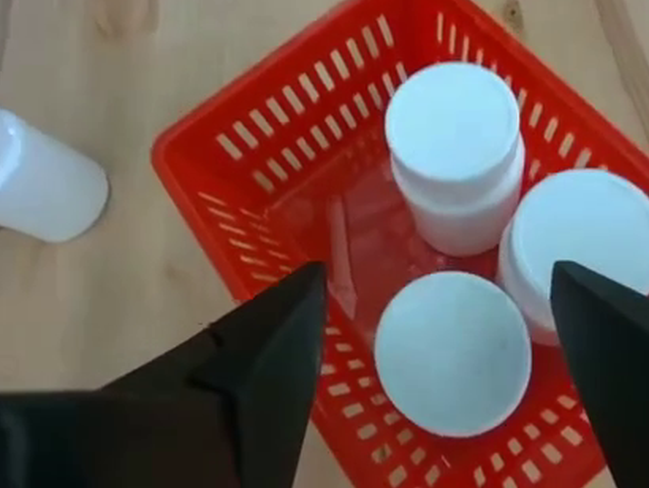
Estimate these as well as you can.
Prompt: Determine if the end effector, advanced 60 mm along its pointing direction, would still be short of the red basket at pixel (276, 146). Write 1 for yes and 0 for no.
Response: 1

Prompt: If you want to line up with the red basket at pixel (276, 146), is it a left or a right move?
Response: That's left.

